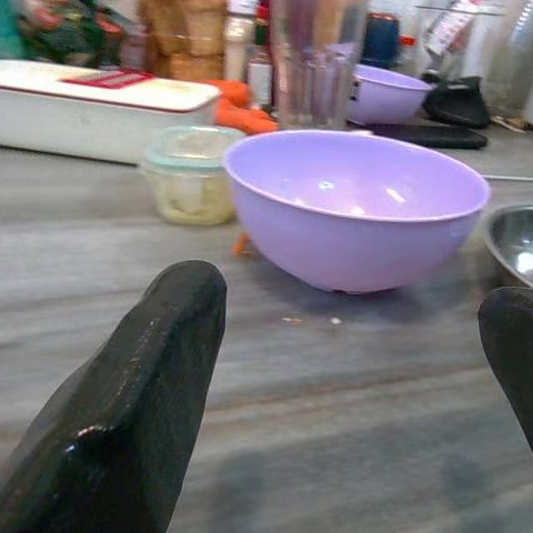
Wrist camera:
Q: Check whether the lilac bowl measures more than 20 centimeters from side to side. True or false?
A: false
